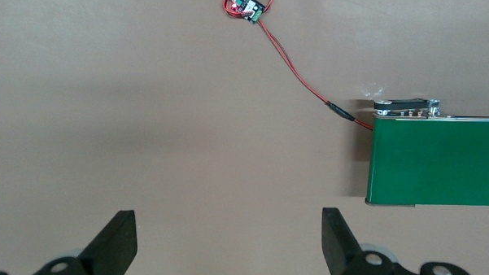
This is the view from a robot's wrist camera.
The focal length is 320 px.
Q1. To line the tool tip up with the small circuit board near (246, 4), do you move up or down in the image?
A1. up

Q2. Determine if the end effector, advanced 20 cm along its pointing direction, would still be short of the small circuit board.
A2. yep

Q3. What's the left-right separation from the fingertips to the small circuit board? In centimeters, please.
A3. right 0.3 cm

